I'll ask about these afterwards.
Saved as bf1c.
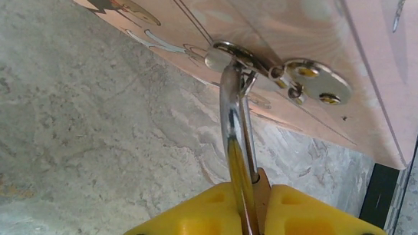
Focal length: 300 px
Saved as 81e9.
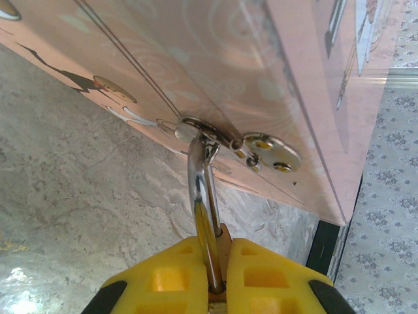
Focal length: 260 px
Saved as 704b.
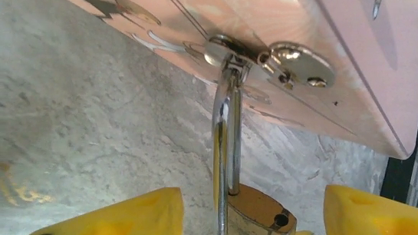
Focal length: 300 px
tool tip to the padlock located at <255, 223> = 1.2 cm
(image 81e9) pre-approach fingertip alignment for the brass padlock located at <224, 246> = right by 0.3 cm; up by 1.1 cm
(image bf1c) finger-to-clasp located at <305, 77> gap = 4.6 cm
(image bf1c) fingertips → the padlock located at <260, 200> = 1.7 cm
